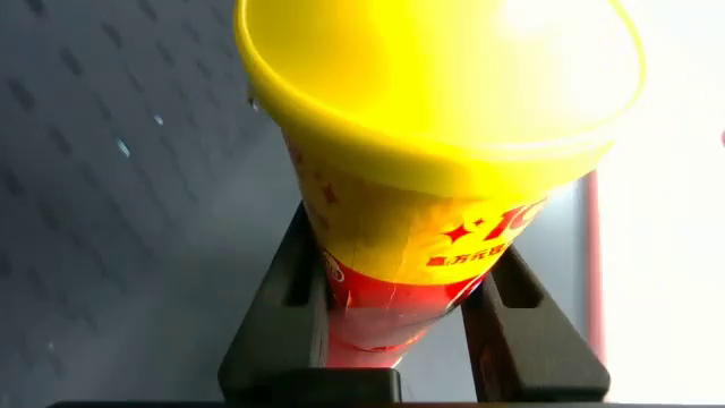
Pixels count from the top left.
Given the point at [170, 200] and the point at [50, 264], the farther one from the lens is the point at [170, 200].
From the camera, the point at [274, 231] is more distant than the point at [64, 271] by 6.6 centimeters.
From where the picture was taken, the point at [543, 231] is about 28.3 centimeters away.
